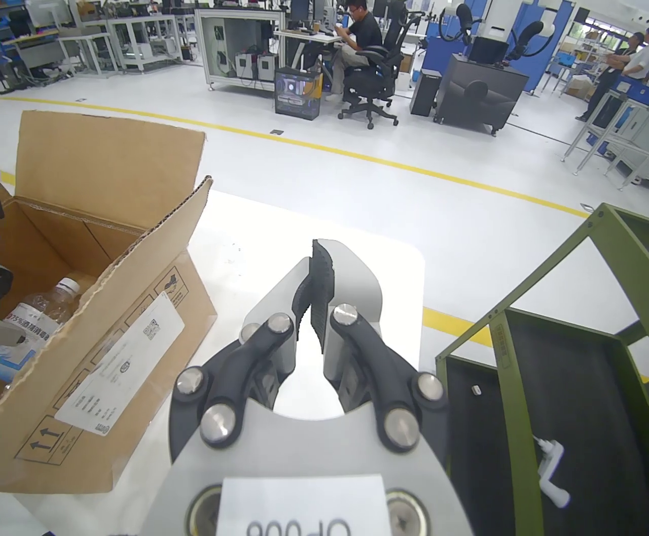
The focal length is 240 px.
- Is the green metal rack at (x=532, y=355) in front of point (x=419, y=170), as seen from the camera?
- Yes
- am i right that point (x=372, y=139) is further from camera than point (x=482, y=211)
- Yes
- What's the distance from my viewpoint to point (x=287, y=208), in m?
- 1.58 m
- Depth estimate for point (x=502, y=27), please. Measure in m.
- 2.38 m
- Camera-to-point (x=320, y=18) range, in m?
- 2.67 m
